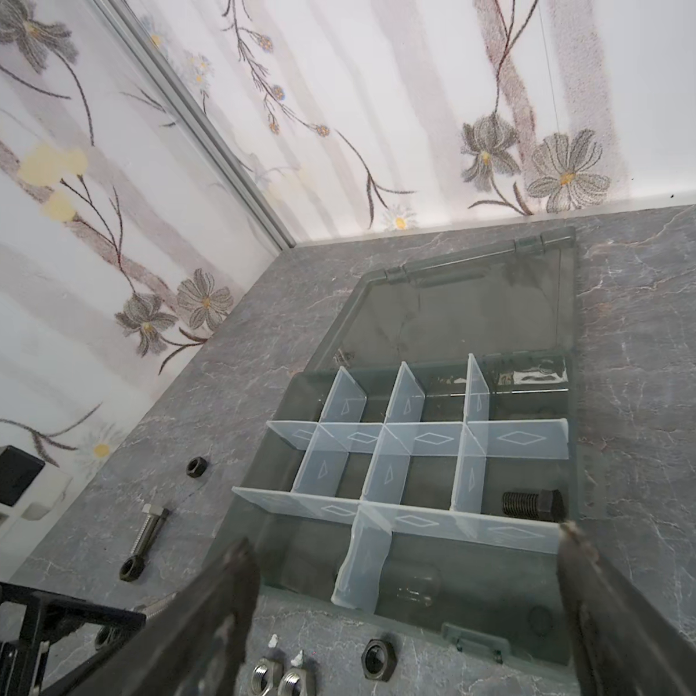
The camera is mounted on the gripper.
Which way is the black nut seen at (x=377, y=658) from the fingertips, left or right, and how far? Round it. 2 cm left
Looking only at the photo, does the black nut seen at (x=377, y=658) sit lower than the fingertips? yes
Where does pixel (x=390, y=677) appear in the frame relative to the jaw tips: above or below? below
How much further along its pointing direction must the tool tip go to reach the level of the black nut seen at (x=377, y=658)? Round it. 9 cm
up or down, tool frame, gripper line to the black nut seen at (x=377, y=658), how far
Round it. 23 cm down
